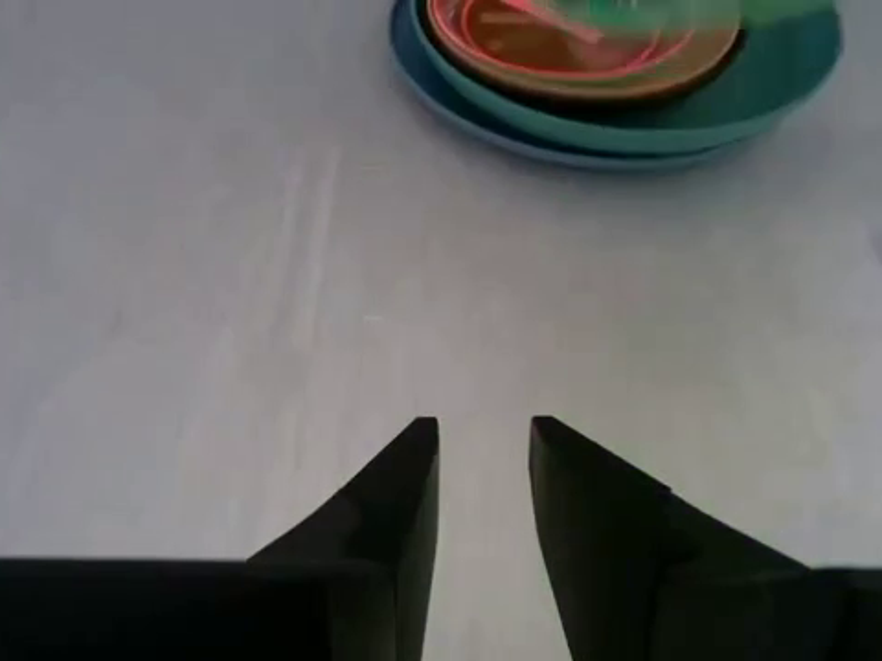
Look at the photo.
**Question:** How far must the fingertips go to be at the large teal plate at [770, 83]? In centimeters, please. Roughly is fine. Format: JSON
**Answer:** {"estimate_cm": 32}

